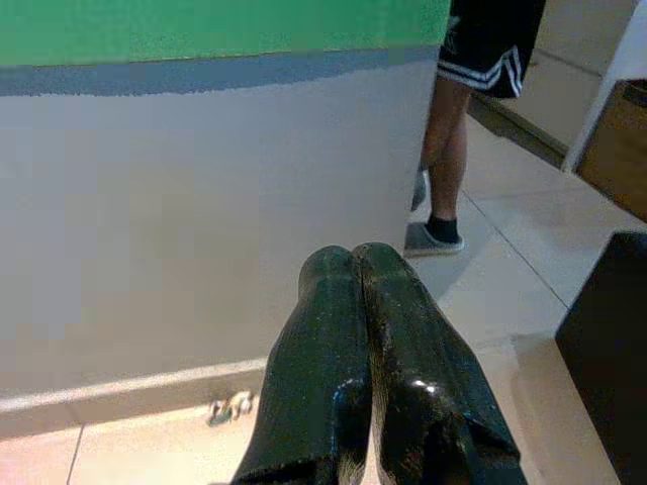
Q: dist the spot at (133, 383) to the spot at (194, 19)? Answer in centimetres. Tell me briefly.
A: The distance is about 61.8 cm.
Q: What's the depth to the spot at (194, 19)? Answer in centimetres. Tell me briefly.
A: Approximately 39.3 cm.
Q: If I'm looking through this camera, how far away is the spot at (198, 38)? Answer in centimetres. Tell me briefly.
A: 40.4 cm or so.
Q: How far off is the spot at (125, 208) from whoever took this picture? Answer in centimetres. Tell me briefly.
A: About 51.2 cm.
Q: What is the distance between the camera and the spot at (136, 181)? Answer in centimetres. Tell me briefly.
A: Looks like 49.1 cm.
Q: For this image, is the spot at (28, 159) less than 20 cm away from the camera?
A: no
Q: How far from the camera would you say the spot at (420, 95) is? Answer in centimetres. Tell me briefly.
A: Depth: 49.7 cm.
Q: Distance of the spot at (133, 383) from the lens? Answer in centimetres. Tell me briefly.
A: That's 73.2 cm.
